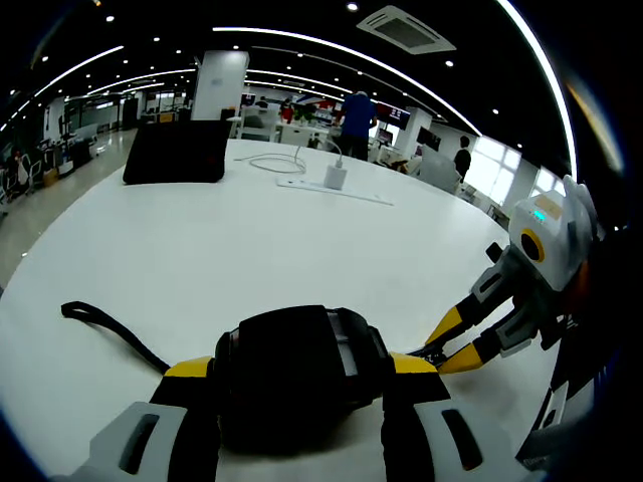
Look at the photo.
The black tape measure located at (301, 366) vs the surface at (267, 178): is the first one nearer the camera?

yep

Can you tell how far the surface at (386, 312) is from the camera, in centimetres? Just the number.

20.6

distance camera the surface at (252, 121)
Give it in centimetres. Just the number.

248.7

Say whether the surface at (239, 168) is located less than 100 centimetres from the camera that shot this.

yep

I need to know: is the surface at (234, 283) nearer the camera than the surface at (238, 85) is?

yep

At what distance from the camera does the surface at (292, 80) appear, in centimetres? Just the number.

462.6

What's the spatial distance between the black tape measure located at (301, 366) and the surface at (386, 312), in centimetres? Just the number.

16.4

